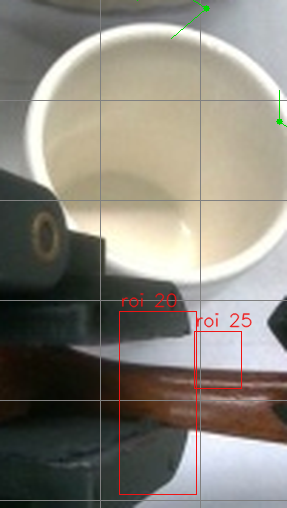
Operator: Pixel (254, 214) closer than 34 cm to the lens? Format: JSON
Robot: {"answer": true}
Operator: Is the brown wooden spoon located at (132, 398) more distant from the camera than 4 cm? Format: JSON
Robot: {"answer": true}
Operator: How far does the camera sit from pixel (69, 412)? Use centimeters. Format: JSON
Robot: {"answer_cm": 10.1}
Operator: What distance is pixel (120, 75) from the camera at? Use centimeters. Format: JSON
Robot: {"answer_cm": 15.7}
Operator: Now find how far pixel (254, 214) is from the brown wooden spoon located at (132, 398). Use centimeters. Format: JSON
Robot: {"answer_cm": 7.5}
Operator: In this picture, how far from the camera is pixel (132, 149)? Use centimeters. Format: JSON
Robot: {"answer_cm": 19.1}
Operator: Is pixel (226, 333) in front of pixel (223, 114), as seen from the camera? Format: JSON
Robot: {"answer": false}
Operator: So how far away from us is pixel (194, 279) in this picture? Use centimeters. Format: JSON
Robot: {"answer_cm": 13.3}
